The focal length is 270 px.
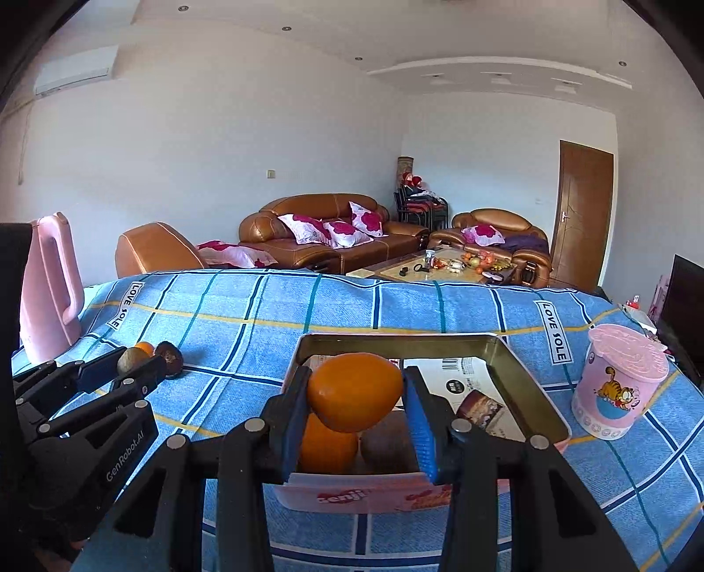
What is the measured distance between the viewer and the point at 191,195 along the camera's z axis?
1.868 meters

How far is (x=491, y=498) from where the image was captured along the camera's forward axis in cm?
4.5

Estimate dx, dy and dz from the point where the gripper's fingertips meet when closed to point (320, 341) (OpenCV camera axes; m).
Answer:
(-0.034, 0.000, 0.125)

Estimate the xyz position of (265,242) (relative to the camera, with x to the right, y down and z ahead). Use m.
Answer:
(-0.754, -0.515, 2.164)

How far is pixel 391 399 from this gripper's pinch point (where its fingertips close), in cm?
3.0

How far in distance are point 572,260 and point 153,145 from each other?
5.098 metres

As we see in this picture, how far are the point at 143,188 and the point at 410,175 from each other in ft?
11.499

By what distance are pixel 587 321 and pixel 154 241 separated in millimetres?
1415

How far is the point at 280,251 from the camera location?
195.1 centimetres

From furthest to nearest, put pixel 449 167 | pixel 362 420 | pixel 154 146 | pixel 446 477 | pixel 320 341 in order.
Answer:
1. pixel 449 167
2. pixel 154 146
3. pixel 320 341
4. pixel 362 420
5. pixel 446 477

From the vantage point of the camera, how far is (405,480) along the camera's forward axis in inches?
4.53

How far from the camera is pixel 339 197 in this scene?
2972mm

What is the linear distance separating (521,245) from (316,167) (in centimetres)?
258.6

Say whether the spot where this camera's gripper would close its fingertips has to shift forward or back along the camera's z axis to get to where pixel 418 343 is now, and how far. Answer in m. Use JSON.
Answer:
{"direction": "forward", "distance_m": 0.130}

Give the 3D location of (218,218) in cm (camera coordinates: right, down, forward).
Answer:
(-124.4, -76.7, 215.4)

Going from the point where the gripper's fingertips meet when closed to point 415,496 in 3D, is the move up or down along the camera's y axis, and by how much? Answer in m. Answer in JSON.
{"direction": "down", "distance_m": 0.074}

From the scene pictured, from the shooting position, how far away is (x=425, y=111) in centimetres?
352.3

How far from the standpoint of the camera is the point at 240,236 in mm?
2331

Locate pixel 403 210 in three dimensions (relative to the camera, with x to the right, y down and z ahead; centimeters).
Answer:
(70.0, -134.4, 373.0)

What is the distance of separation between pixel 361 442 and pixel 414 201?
3.850 m

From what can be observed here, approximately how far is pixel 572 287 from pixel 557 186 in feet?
4.866

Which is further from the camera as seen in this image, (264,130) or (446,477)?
(264,130)

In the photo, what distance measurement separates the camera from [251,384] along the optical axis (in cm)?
24.2

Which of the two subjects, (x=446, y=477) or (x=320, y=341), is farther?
(x=320, y=341)

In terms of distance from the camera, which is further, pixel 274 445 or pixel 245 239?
pixel 245 239

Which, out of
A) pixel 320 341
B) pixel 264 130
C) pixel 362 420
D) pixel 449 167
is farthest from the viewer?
pixel 449 167

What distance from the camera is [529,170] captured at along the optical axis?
2961mm
